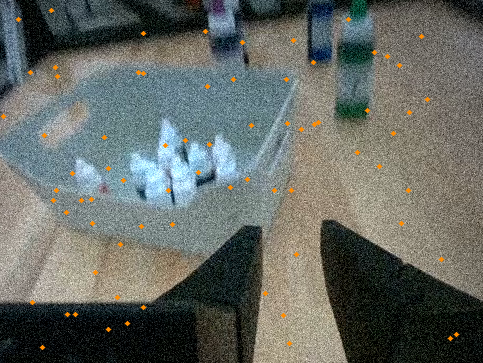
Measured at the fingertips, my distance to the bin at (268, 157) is 10.5cm.
